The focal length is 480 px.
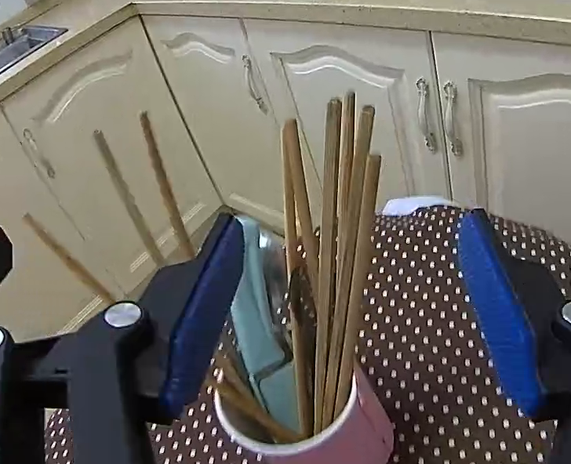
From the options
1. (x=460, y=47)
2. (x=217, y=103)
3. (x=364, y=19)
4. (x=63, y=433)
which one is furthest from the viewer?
(x=217, y=103)

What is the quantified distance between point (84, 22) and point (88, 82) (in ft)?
0.538

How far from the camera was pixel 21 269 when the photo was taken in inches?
43.87

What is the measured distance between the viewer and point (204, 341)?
9.7cm

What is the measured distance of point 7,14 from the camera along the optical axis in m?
1.310

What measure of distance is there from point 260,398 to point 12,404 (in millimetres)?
218

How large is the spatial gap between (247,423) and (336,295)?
10.5 cm

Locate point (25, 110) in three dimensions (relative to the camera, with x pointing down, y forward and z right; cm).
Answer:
(-23.9, 99.1, -61.4)

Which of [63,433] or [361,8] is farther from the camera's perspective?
[361,8]

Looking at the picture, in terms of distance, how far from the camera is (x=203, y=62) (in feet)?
3.481

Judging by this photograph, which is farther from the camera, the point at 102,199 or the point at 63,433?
the point at 102,199

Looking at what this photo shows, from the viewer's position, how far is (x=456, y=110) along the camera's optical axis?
2.266 feet

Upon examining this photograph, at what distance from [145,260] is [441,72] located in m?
1.045

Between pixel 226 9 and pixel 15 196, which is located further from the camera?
pixel 15 196

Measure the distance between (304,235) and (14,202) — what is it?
1.041 m

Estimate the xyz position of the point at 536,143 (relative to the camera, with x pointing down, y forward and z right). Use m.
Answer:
(-0.115, 0.635, 0.367)

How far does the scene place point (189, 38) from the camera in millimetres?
1028

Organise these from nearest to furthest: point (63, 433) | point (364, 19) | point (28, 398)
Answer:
point (28, 398)
point (63, 433)
point (364, 19)

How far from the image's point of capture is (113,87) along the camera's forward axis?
1139 mm

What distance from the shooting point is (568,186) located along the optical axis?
0.650 meters

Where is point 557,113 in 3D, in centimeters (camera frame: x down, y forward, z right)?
(-14.7, 57.3, 37.0)

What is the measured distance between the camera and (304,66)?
84.6 centimetres

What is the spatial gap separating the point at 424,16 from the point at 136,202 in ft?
3.191
